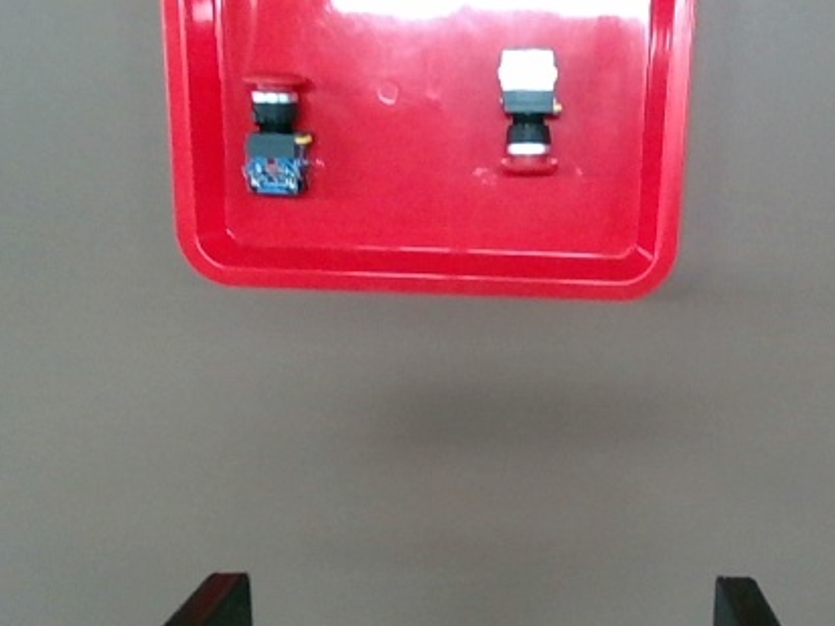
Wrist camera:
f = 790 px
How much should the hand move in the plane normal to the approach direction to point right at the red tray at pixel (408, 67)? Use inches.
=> left by 2.9, up by 7.2
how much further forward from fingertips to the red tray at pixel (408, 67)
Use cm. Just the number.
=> 37.6
